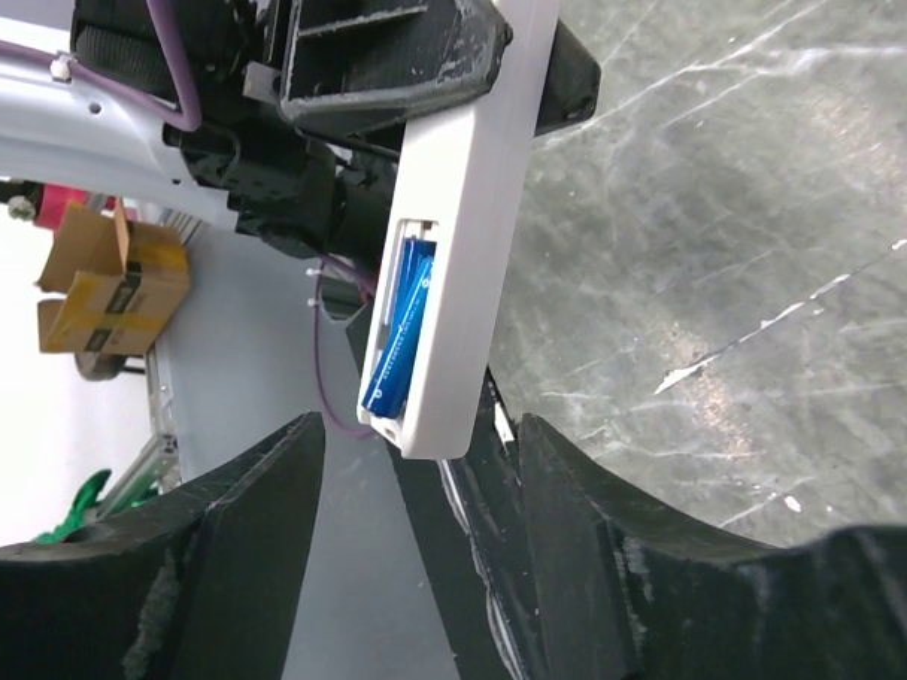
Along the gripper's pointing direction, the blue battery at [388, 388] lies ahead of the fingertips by 0.5 in.
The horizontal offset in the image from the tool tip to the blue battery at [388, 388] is 0.3 in to the left.
